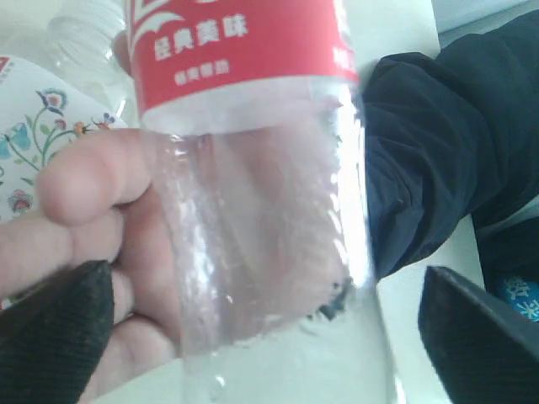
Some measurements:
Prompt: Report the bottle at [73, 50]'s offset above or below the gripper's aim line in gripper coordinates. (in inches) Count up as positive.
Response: 2.4

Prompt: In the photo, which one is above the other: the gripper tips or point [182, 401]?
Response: the gripper tips

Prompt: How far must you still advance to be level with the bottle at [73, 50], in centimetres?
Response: 14.0

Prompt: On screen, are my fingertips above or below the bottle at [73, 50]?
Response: below

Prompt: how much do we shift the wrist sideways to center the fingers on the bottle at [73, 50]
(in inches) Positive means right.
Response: -4.3

